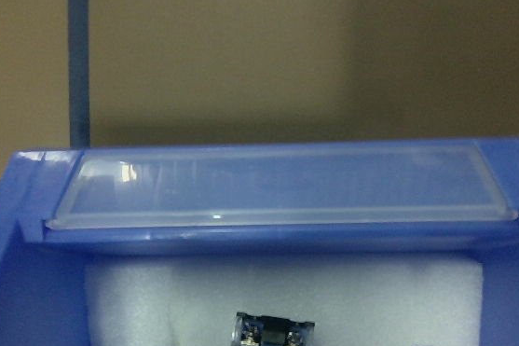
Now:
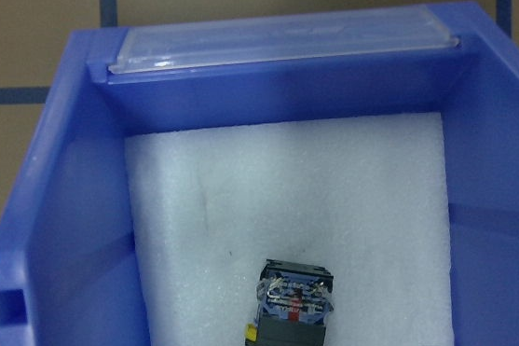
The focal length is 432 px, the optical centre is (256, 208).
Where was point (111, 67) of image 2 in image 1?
[49, 223]
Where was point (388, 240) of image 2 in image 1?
out of view
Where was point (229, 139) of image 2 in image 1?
[209, 279]
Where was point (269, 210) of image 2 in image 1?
out of view
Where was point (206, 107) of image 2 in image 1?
[179, 251]
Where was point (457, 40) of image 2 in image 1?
[516, 213]
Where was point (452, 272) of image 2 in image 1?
out of view
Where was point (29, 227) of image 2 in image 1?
out of view
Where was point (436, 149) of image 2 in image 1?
[471, 311]
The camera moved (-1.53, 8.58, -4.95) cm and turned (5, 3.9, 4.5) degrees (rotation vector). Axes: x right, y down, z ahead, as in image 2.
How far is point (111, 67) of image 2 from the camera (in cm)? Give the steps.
In image 1: (49, 223)
Lens distortion: small
With the camera's turn undone = (49, 223) rotated by (-5, -3.9, -4.5) degrees = (13, 280)
Shift in y = 280 − 67 = 213 px
Pixels from centre = 280 − 208 = 72 px
Depth = (focal length × move down − pixels from centre × move ahead) ÷ shift = (432 × 8.58 − 72 × (-4.95)) ÷ 213 = (3706.56 − (-356.4)) ÷ 213 = 4062.96 ÷ 213 = 19.1 cm
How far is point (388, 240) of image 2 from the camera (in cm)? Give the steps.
In image 1: out of view, so can't triangulate
Depth ≈ 23.9 cm
